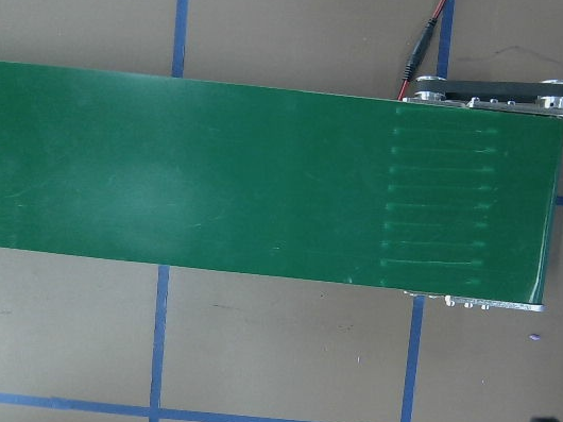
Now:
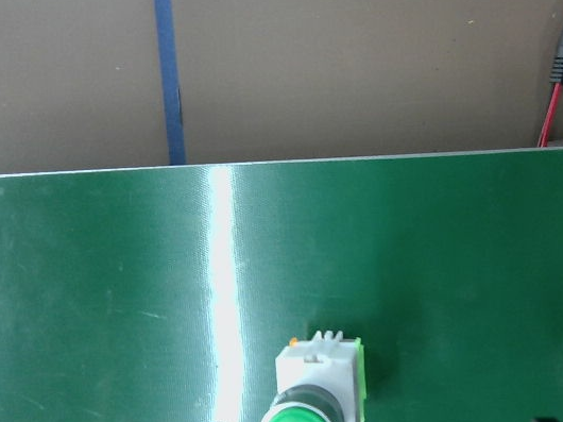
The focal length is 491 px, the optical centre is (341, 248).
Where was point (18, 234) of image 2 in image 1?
[76, 107]
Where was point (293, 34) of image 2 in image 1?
[261, 26]
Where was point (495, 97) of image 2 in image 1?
[372, 83]
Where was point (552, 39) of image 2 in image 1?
[406, 56]
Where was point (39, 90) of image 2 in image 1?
[85, 30]
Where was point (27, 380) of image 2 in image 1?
[62, 200]
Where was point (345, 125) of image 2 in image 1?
[285, 85]
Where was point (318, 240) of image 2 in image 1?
[262, 133]
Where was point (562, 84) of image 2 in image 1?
[408, 81]
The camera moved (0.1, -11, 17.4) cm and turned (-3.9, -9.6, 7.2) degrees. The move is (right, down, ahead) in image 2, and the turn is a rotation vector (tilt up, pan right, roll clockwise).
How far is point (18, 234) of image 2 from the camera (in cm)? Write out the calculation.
In image 1: (76, 107)
Lens distortion: small
Corrected for the turn = (76, 107) rotated by (3.9, 9.6, -7.2) degrees = (154, 110)
Parallax in x = 154 - 18 = 136 px
Pixels from centre = 154 - 341 = -187 px
Depth = (focal length * move right - pixels from centre * move ahead) / parallax = (491 * 0.1 - (-187) * 17.4) / 136 = (49.1 - (-3253.8)) / 136 = 3302.9 / 136 = 24.3 cm
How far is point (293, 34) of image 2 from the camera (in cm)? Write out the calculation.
In image 1: (261, 26)
Lens distortion: small
Corrected for the turn = (261, 26) rotated by (3.9, 9.6, -7.2) degrees = (313, -4)
Parallax in y = -4 - 34 = -38 px
Pixels from centre = -4 - 248 = -252 px
Depth = (focal length * move down - pixels from centre * move ahead) / parallax = (491 * (-11) - (-252) * 17.4) / (-38) = (-5401 - (-4384.8)) / (-38) = -1016.2 / (-38) = 26.7 cm
